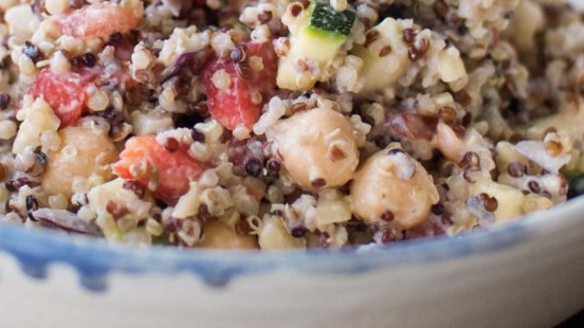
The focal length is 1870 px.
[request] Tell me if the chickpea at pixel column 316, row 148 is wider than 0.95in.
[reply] Nope
